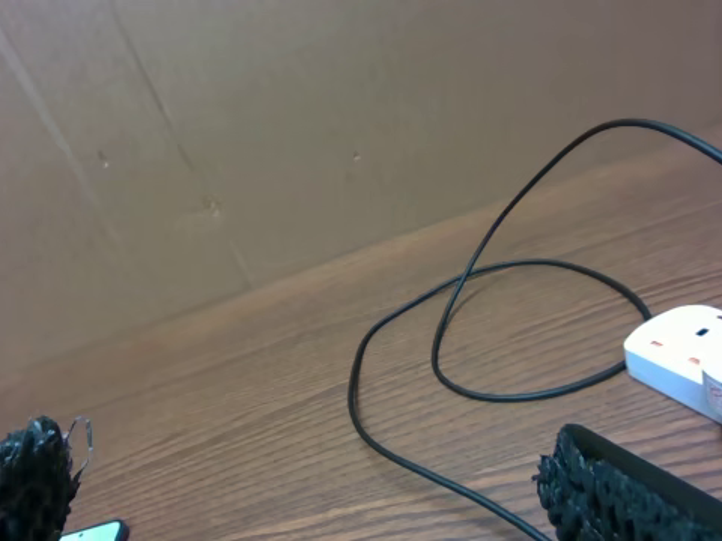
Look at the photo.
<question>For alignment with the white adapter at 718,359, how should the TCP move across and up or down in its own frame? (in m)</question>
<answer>right by 0.196 m and down by 0.069 m</answer>
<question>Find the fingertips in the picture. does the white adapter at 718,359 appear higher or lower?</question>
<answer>higher</answer>
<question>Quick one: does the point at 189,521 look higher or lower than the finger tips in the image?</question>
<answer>lower</answer>
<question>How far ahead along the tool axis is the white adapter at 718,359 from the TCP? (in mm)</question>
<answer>128 mm</answer>
